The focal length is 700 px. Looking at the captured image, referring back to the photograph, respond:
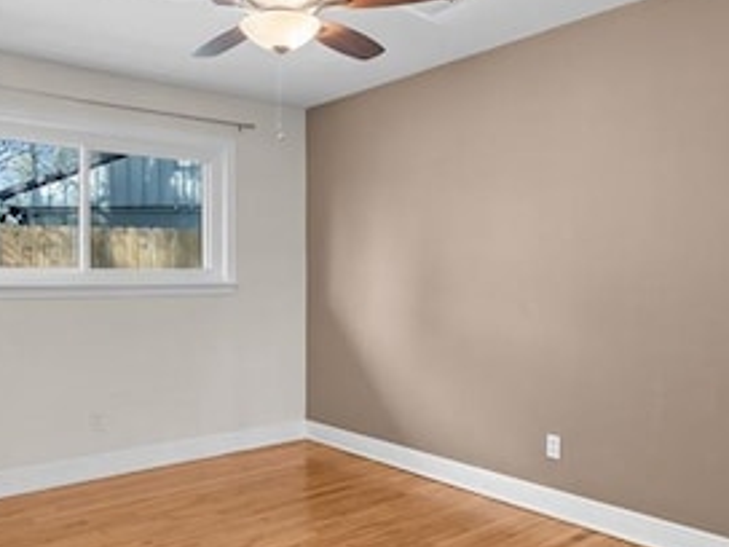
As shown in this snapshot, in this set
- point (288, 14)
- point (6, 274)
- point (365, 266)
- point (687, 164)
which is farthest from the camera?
point (365, 266)

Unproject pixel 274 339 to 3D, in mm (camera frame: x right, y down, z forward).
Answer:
(-643, 458, 4857)

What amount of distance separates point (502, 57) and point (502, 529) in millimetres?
2400

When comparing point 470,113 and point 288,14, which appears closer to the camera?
point 288,14

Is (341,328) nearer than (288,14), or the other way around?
(288,14)

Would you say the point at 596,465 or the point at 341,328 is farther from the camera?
the point at 341,328

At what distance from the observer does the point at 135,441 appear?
413 centimetres

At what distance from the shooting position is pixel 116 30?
3.36 m

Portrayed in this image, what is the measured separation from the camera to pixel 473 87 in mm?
3937

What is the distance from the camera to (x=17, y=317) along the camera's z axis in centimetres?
371

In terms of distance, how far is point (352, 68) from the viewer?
4049 mm

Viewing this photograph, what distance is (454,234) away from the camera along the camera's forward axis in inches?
159

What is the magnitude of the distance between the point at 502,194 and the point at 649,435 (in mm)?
1399

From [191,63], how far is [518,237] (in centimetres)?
205

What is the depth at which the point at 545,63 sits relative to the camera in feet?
11.7

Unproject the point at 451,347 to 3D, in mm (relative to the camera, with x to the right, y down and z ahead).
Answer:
(485, 422, 4045)

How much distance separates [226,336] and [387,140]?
1652 mm

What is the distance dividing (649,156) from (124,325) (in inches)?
118

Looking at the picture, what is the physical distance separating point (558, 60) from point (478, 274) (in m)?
1.18

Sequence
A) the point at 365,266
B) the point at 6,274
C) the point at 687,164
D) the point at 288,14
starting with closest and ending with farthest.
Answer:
the point at 288,14, the point at 687,164, the point at 6,274, the point at 365,266

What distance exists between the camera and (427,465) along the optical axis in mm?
4151

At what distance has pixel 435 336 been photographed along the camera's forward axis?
4.14 meters

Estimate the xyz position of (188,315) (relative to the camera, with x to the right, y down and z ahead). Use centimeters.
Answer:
(-114, 27, 442)
